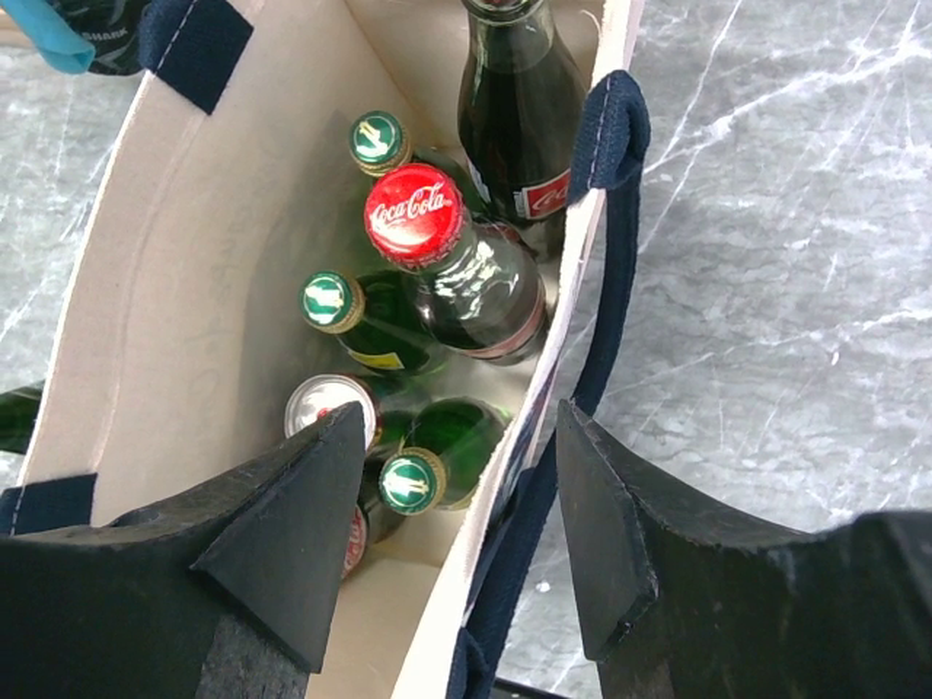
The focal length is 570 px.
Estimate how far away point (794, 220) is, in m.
0.410
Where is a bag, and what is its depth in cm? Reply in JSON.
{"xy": [230, 195], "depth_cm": 25.7}
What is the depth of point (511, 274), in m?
0.227
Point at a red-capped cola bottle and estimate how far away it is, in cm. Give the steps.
Pixel: (481, 302)
Endpoints: (412, 294), (504, 236)
Apparent size = sqrt((504 - 412)^2 + (294 - 236)^2) = 109 px
True size: about 4.3 cm
Depth = focal length * true size / apparent size = 570 * 4.3 / 109 = 22.5 cm
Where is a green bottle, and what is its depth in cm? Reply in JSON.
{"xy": [338, 299], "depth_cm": 25.6}
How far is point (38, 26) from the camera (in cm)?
30.4
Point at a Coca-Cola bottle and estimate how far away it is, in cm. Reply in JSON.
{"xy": [522, 93], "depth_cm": 21.0}
